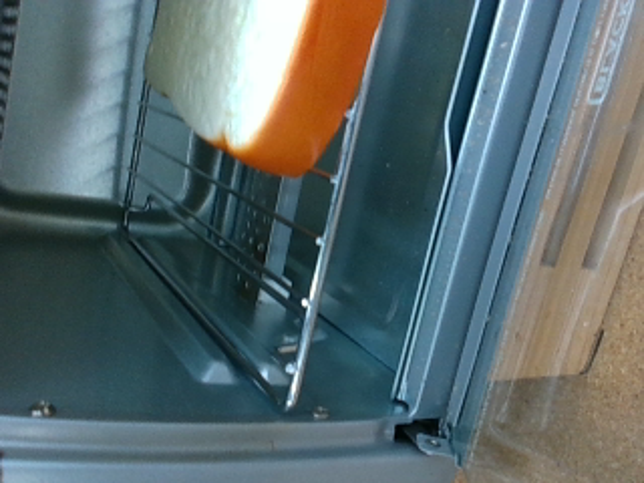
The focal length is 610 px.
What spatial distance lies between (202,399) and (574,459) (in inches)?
6.14

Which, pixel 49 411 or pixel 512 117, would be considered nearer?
pixel 49 411

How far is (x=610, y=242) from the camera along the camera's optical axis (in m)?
0.23

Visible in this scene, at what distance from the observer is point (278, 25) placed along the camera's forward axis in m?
0.16

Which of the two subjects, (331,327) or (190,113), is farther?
(331,327)

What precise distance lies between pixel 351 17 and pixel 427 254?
0.270 ft

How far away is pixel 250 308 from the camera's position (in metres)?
0.27

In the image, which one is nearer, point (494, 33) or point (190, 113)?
point (494, 33)

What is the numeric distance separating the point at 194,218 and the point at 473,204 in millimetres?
217

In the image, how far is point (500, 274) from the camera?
19.9 cm

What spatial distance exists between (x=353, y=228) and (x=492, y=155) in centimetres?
8.5

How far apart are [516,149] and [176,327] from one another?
0.14m

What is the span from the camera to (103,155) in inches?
14.15

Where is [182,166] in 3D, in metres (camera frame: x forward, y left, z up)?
(0.368, 0.090, 0.044)

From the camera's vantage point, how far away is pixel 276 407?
0.19 metres

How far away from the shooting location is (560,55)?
0.19 metres

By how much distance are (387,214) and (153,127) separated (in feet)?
0.60

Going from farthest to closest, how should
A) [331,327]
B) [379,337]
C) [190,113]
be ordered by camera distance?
[331,327]
[379,337]
[190,113]

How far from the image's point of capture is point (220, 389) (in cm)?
19.5

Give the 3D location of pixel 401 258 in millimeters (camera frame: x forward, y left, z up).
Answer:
(235, -26, -7)

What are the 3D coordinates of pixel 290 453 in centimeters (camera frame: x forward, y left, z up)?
(18.1, 1.2, -6.3)

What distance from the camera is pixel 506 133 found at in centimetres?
19.2

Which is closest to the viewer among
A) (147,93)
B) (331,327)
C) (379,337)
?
(379,337)
